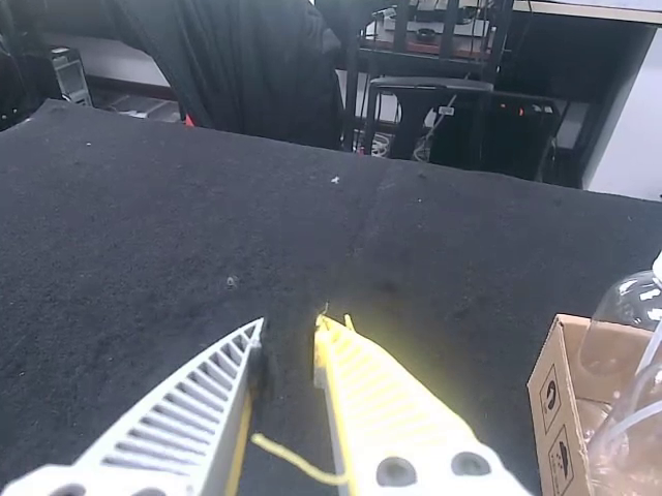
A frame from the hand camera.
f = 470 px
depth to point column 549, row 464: 22.5 cm
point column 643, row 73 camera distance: 140.1 cm
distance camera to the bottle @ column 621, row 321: 21.0 cm
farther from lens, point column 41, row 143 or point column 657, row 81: Point column 657, row 81
